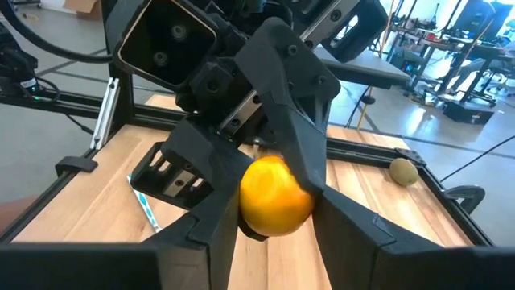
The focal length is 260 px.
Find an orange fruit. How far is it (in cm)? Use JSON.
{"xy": [276, 202], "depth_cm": 9.2}
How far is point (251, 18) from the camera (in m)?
0.159
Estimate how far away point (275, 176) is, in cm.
9.6
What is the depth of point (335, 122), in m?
2.723
